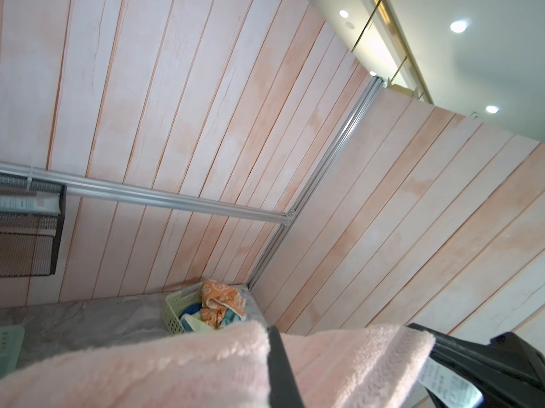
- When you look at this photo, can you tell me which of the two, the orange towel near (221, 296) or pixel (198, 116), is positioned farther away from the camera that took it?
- I'd go with the orange towel near (221, 296).
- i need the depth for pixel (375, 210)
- Approximately 78.7 cm.
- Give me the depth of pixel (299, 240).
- 96.8 cm or so.
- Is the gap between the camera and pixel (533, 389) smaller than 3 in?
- no
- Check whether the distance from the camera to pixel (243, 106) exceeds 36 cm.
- yes
